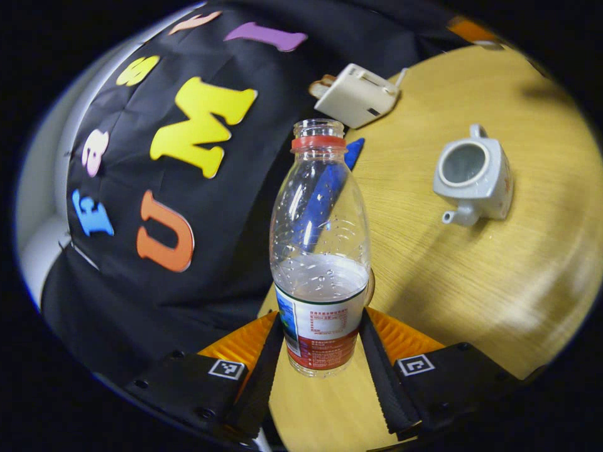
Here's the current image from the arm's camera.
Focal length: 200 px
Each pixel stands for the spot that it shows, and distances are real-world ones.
The estimated distance from the point at [375, 88] to the point at [347, 314] is 49.3 cm.
The distance from the camera to the point at [185, 191] comes out to 58.5 cm.
The point at [375, 88] has a depth from the camera of 32.7 cm.
